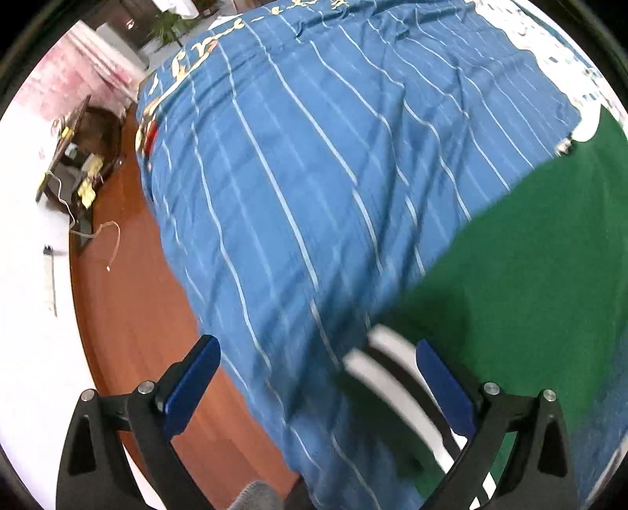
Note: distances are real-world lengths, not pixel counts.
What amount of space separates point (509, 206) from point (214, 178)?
28.3cm

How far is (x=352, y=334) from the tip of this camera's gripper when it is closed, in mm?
50

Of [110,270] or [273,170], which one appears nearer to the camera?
[273,170]

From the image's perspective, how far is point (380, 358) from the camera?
15.7 centimetres

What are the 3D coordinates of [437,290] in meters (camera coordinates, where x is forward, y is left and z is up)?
(0.163, -0.093, -0.017)

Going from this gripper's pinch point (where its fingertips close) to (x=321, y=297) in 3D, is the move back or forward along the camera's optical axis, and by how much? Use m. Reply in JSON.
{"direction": "forward", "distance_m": 0.045}

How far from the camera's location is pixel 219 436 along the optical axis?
2.418ft

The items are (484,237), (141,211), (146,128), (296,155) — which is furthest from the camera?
(141,211)

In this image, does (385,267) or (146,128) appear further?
(146,128)

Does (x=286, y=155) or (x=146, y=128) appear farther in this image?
(x=146, y=128)

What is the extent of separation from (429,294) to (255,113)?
0.795 feet

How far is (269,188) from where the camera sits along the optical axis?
7.71 inches

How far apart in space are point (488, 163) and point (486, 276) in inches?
4.41

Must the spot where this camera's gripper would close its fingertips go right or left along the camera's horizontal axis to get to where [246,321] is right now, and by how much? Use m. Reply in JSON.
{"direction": "left", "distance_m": 0.055}

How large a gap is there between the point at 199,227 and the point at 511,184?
12.09 inches

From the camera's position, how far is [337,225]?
7.11 inches

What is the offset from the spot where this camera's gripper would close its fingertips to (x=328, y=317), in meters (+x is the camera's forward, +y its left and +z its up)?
(0.043, -0.011, -0.002)

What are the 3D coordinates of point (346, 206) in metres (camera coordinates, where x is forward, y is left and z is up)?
(0.181, -0.025, 0.048)

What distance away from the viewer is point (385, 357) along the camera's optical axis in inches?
6.14

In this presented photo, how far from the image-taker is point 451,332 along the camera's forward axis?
0.155 metres

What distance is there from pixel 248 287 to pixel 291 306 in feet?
0.131

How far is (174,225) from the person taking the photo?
22.7 centimetres

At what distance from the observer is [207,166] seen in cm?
21.3

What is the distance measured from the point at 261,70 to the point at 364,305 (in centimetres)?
30.4

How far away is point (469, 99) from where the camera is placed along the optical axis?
0.177m

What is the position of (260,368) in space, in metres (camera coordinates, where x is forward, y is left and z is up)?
(0.181, 0.044, -0.083)

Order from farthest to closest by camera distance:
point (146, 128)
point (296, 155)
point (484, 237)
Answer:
point (146, 128) > point (296, 155) > point (484, 237)
